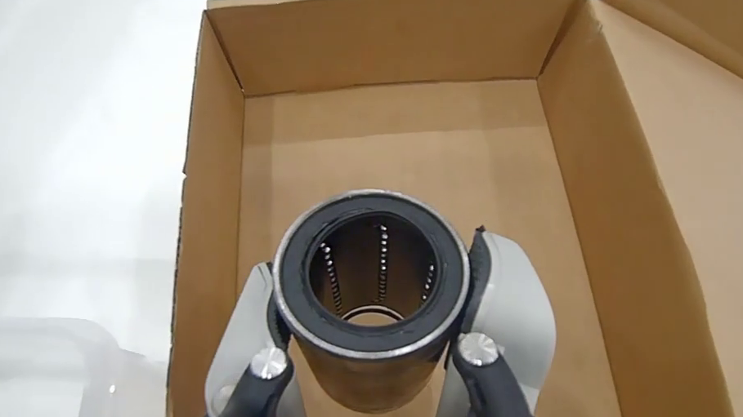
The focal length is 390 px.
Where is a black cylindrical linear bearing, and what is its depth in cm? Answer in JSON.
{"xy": [371, 338], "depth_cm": 9.6}
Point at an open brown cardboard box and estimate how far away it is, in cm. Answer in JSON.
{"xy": [402, 38], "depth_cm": 23.0}
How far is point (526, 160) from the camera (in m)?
0.244
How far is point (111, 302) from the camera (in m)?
0.220
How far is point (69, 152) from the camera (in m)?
0.252
